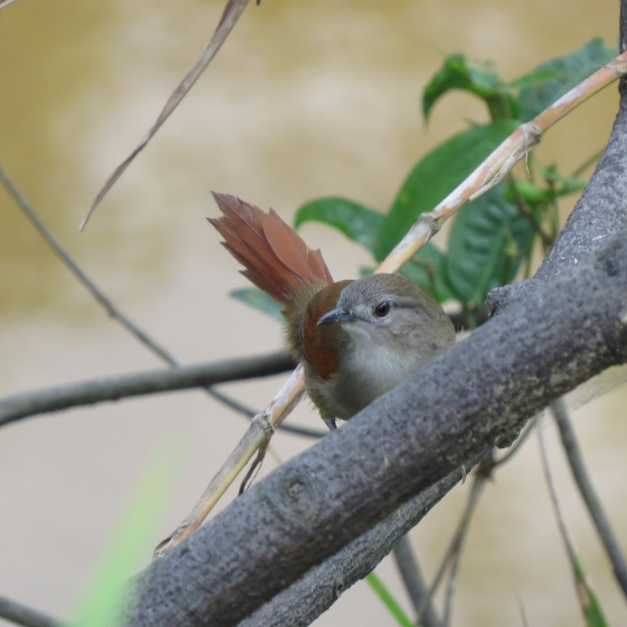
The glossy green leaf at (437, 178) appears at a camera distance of 63.0 centimetres.
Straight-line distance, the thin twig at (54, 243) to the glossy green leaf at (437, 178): 17.6 centimetres.
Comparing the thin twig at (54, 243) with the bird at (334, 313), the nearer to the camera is the bird.
